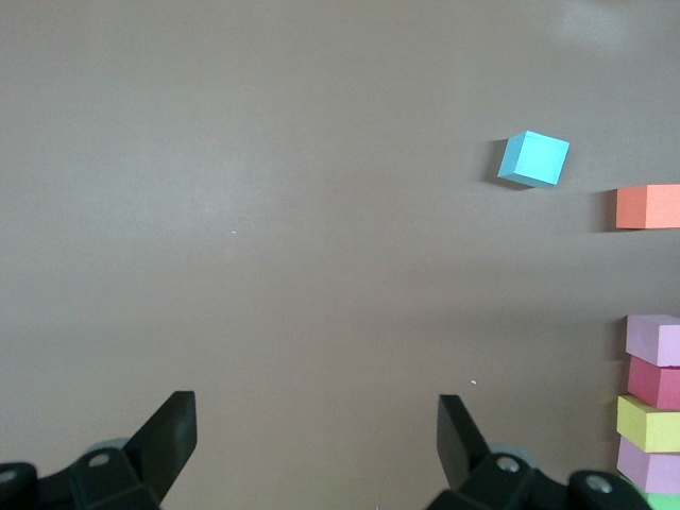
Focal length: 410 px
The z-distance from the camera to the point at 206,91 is 60.2cm.
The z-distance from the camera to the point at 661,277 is 62.9cm.
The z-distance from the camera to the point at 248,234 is 62.1cm.
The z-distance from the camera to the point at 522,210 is 61.9cm.
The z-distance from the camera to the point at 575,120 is 60.8cm.
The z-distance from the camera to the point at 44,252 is 62.2cm.
